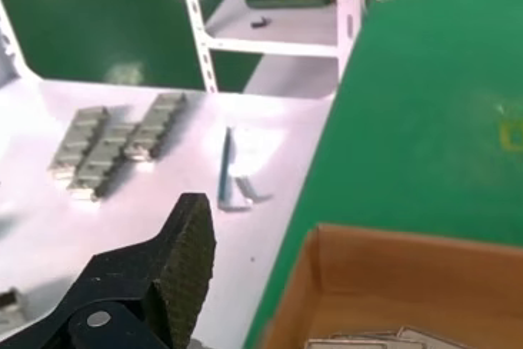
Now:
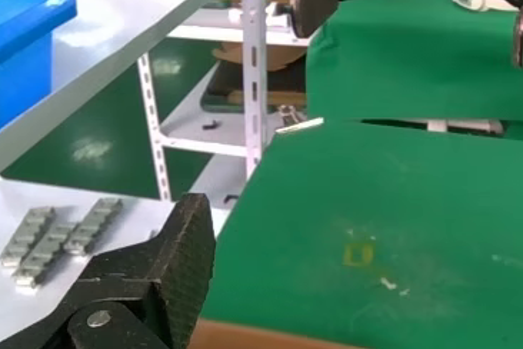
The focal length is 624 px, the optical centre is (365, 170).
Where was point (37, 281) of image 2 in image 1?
[98, 193]
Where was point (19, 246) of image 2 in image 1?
[71, 153]
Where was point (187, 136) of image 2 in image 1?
[236, 36]
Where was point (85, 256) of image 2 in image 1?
[151, 162]
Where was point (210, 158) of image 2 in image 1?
[261, 58]
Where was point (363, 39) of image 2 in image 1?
out of view
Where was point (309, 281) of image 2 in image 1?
[463, 172]
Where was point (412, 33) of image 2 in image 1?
out of view
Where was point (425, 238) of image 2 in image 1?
out of view
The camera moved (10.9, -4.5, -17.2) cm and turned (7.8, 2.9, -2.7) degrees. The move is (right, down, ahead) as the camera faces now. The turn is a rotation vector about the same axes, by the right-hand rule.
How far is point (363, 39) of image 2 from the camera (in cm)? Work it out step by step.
In image 1: out of view, so can't triangulate
Depth ≈ 138.4 cm
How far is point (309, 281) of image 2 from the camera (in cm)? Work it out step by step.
In image 1: (463, 172)
Lens distortion: small
Without the rotation = (463, 172) rotated by (-7.8, -2.9, 2.7) degrees = (429, 261)
Disparity in x = 429 − 309 = 120 px
Pixels from centre = 429 − 365 = 64 px
Depth = (focal length × move right − pixels from centre × move ahead) / disparity = (624 × 10.9 − 64 × (-17.2)) / 120 = (6801.6 − (-1100.8)) / 120 = 7902.4 / 120 = 65.9 cm
